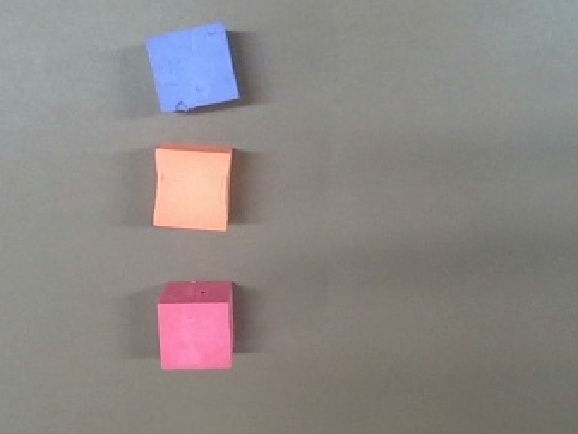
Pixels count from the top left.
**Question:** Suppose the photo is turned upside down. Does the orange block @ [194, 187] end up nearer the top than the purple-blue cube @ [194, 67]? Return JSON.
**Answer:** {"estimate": "yes"}

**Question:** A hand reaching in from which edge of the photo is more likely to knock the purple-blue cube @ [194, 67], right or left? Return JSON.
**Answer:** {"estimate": "left"}

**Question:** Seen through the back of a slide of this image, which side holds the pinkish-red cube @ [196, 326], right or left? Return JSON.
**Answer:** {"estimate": "right"}

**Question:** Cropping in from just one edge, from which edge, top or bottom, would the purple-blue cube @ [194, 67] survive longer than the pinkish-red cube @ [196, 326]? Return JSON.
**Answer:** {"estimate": "bottom"}

